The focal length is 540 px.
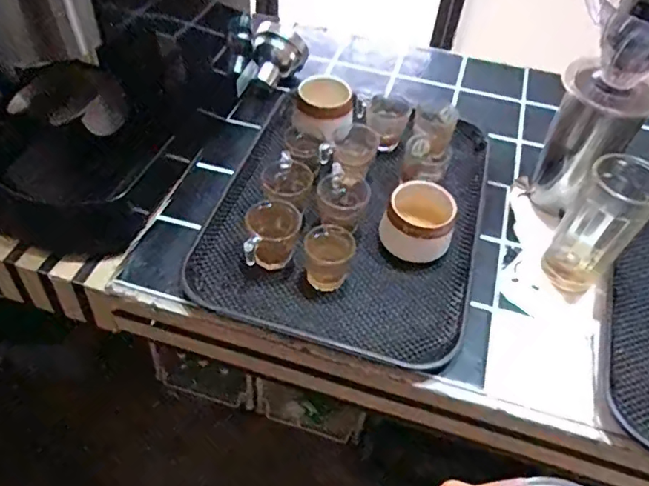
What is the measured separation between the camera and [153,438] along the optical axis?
1311mm

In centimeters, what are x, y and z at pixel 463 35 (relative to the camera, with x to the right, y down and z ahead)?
(49.8, -74.6, 196.1)

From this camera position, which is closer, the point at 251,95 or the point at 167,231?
the point at 167,231

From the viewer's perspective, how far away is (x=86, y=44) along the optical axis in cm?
46.7

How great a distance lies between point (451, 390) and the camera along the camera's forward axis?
0.518 metres

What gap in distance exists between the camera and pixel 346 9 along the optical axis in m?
1.978

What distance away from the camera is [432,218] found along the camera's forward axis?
1.857 ft

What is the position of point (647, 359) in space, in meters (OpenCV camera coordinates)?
(0.319, 0.116, 0.540)

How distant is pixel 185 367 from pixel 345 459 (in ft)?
1.511

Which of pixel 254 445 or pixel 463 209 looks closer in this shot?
pixel 463 209

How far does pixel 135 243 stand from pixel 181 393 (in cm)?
85.6

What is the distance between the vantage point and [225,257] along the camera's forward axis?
581 millimetres

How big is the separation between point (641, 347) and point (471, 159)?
0.290 meters

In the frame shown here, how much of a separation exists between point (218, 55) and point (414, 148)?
12.85 inches

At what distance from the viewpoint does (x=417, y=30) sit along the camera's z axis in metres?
1.961

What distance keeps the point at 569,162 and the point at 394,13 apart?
151.9 centimetres

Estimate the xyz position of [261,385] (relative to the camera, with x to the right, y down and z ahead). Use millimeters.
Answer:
(-168, 378, 1413)

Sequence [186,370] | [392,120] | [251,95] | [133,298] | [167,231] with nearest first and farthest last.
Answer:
[133,298], [167,231], [392,120], [251,95], [186,370]

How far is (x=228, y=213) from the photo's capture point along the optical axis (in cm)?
62.0

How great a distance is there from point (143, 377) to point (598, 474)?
1.060m

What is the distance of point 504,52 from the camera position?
193.0 centimetres

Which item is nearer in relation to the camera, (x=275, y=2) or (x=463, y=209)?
(x=463, y=209)

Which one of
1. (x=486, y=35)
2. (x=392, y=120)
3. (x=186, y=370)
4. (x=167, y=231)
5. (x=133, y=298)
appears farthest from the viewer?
(x=486, y=35)
